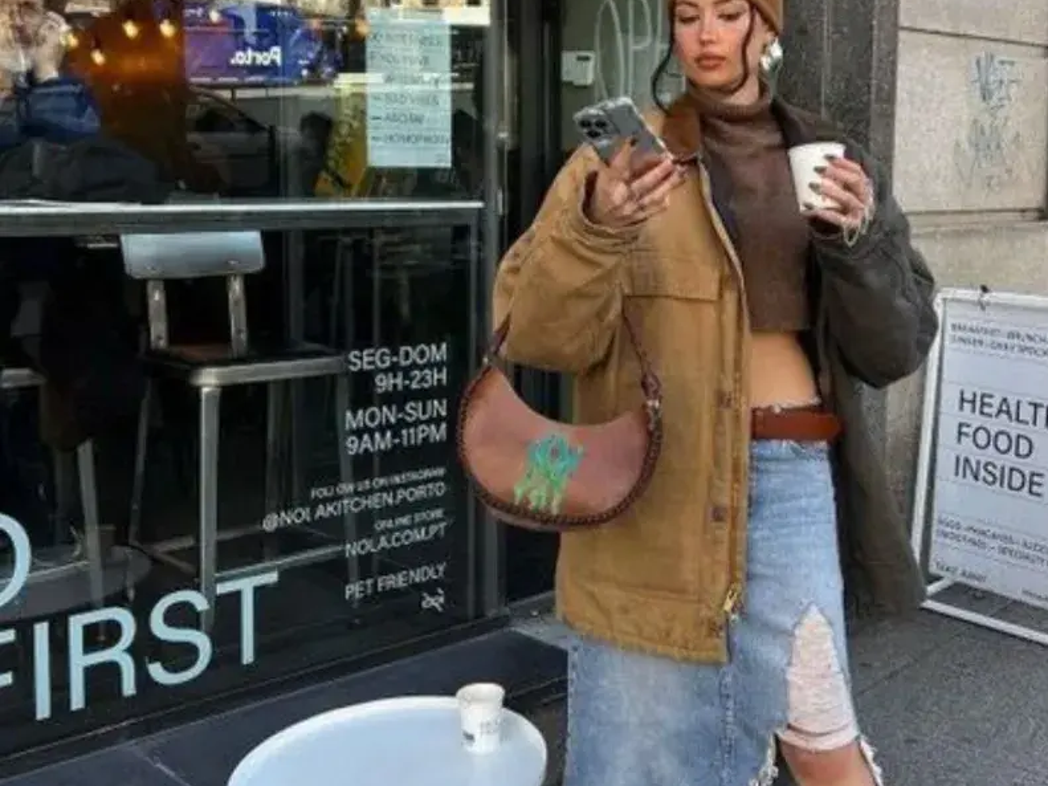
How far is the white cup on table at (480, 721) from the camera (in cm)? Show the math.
Opposite edges: (480, 683), (480, 752)
Real span ~ 12.4 cm
Apparent span = 752 - 683 = 69 px
Focal length ~ 1420 px
Depth = focal length * real span / apparent span = 1420 * 12.4 / 69 = 255.2 cm
